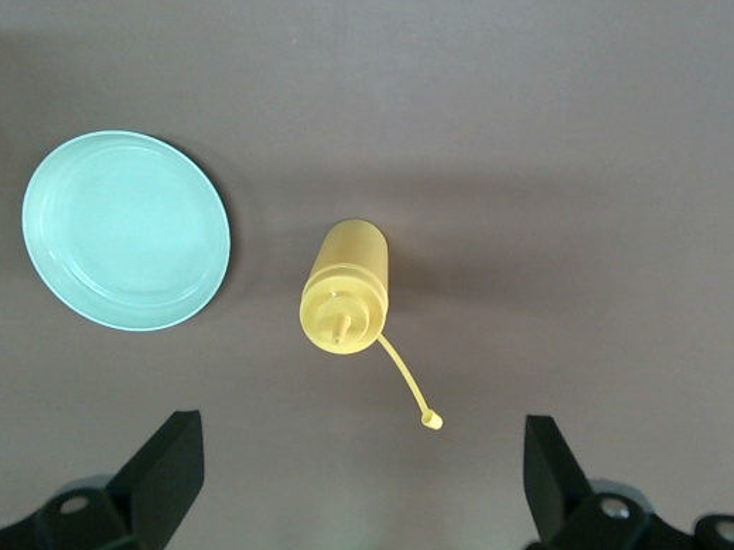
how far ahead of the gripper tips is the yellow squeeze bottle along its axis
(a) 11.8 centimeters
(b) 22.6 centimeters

b

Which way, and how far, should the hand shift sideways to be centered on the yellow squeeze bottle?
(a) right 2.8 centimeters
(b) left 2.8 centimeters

b

